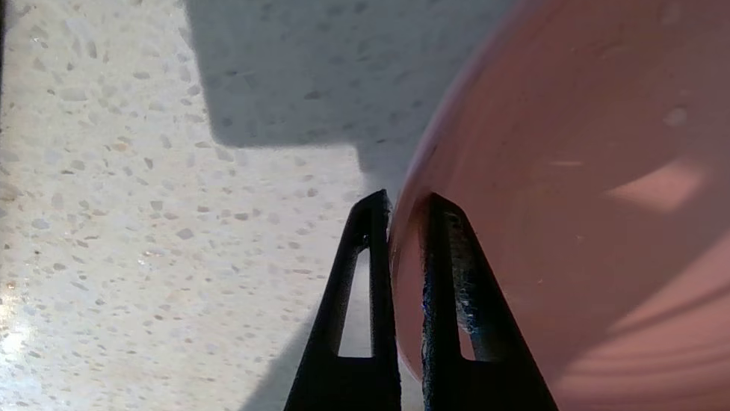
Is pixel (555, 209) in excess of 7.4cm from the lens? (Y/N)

Y.

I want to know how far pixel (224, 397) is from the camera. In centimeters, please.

21.0cm.

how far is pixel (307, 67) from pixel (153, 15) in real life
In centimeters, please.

3.7cm.

